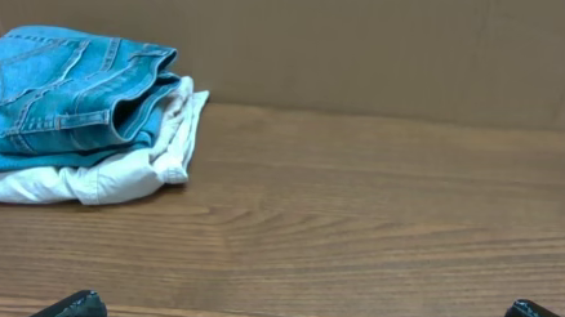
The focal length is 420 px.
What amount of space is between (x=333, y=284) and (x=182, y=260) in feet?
0.403

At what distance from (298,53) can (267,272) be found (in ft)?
1.135

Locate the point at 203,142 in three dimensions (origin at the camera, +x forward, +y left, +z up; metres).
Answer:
(0.519, 0.096, 0.019)

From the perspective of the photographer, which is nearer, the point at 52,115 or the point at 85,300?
the point at 85,300

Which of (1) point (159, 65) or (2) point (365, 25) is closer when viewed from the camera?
(1) point (159, 65)

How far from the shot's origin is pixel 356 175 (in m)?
0.468

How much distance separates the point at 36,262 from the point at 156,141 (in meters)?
0.153

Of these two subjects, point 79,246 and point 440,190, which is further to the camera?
point 440,190

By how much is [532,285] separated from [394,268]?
114mm

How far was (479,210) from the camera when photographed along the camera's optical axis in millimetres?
419

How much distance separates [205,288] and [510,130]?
499 millimetres

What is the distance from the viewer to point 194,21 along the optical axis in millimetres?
575

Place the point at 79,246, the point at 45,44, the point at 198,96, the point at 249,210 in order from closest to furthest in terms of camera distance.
the point at 79,246 < the point at 249,210 < the point at 45,44 < the point at 198,96

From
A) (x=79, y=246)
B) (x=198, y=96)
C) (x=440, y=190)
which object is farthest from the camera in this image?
(x=198, y=96)

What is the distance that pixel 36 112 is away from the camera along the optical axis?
1.274 ft

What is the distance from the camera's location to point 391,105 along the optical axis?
2.002 ft

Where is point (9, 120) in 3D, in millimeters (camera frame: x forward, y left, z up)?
(406, 255, 35)

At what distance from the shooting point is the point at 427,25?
548mm

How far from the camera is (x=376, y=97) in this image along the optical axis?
60.5cm

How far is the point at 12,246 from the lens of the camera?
0.350 m

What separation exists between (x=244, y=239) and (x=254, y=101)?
0.301 m

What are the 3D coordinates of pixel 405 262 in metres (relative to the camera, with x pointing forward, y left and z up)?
(0.349, -0.105, -0.088)

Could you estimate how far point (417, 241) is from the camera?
37.3 centimetres
